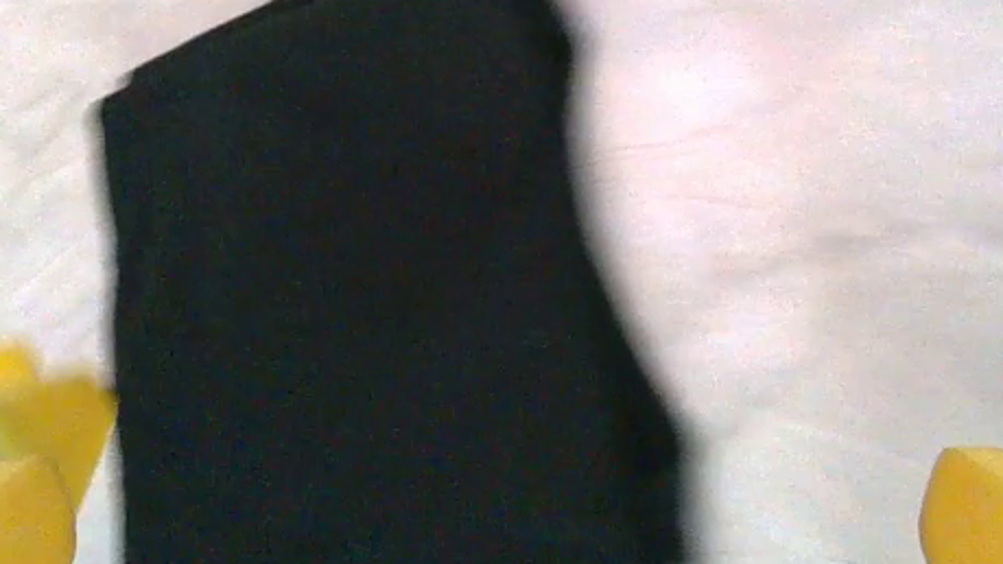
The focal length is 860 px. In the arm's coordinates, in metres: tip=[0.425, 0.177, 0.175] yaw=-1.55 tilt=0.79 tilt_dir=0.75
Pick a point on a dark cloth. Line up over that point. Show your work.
Dark cloth: pixel (398, 440)
Going straight down, the gripper lands at: (830, 357)
Error right in the picture ~ -0.140 m
Error up in the picture ~ -0.035 m
Picture right, in the arm's axes = (cos(yaw), sin(yaw)) = (cos(-1.55), sin(-1.55)) = (0.021, -1.000)
Picture up, in the arm's axes = (-sin(yaw), cos(yaw)) = (1.000, 0.021)
Move = error right * picture right + error up * picture up = -0.140 * (0.021, -1.000) + (-0.035) * (1.000, 0.021) = (-0.038, 0.139) m
Target = tip + move = (0.425, 0.177) + (-0.038, 0.139) = (0.387, 0.316) m
Distance to move = sqrt((-0.038)**2 + 0.139**2) = 0.144 m
Lined up before the move (within 0.02 m)? 0.144 >= 0.02, so no
